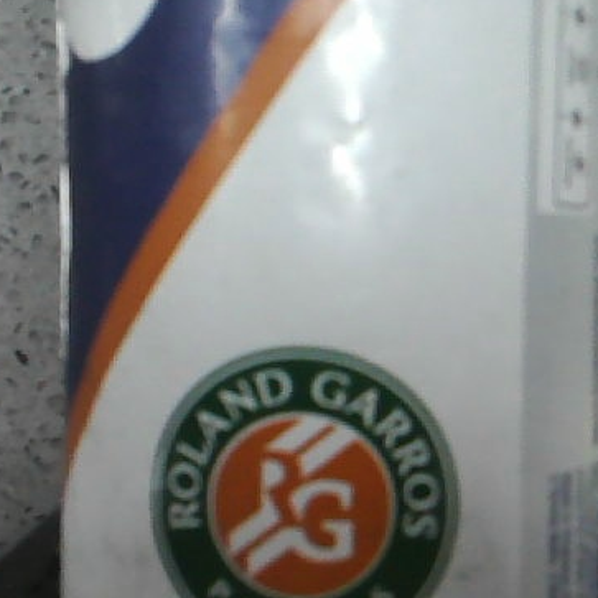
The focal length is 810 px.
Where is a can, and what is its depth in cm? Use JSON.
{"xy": [305, 269], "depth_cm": 7.1}
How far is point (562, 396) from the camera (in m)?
0.075
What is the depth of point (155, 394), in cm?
7.3
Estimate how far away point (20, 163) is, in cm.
13.9
